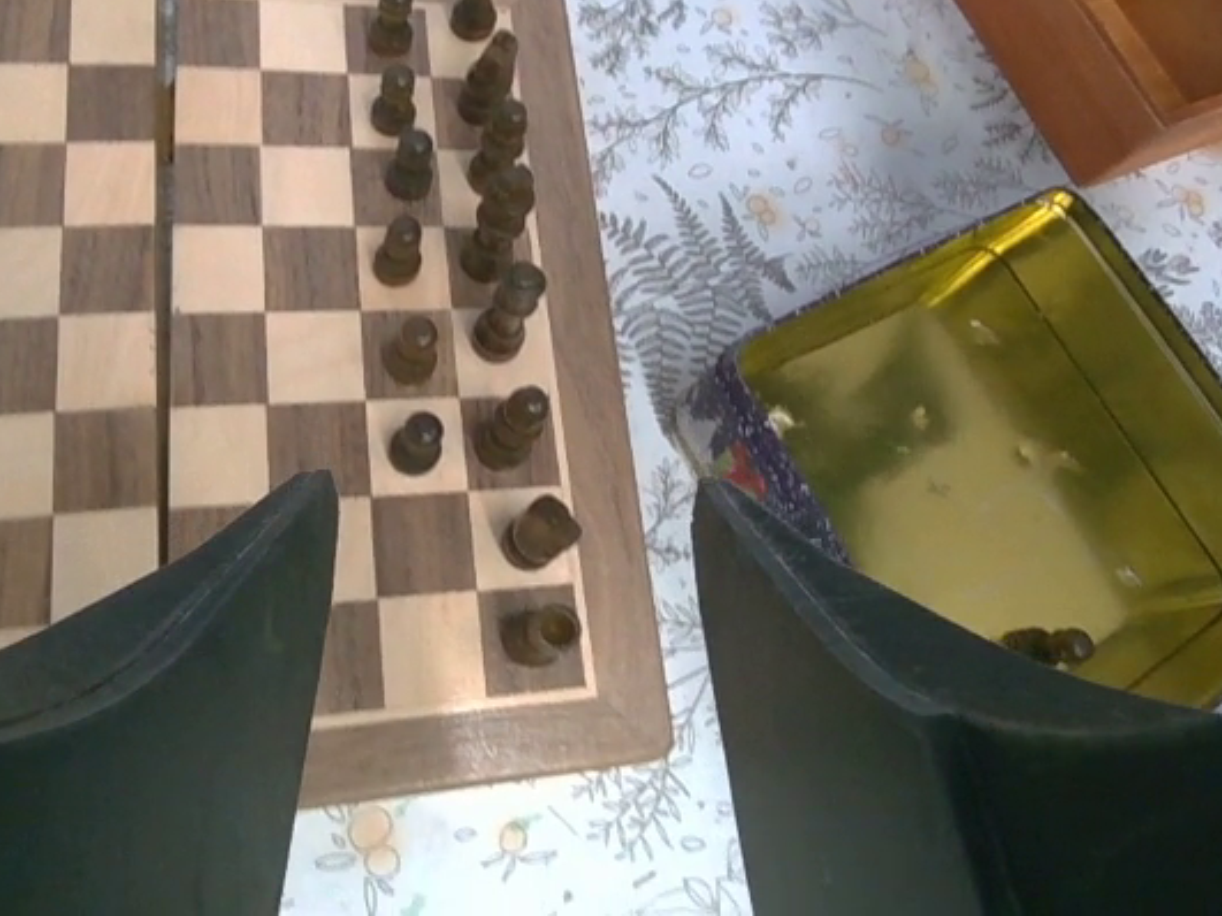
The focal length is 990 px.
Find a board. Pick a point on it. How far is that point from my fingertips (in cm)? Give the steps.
Where the fingertips would meet: pixel (519, 500), depth: about 14.9 cm
Board: pixel (438, 719), depth: about 28.1 cm
Ahead = object depth - fingertip depth = 28.1 - 14.9 = 13.2 cm
Right of the fingertips: about -2.5 cm
Down from the fingertips: about 7.9 cm
Straight-line distance = sqrt(ahead^2 + right^2 + down^2) = sqrt(13.2^2 + (-2.5)^2 + 7.9^2) = 15.6 cm
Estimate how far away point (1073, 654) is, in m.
0.33
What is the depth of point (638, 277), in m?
0.38
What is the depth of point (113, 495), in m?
0.28
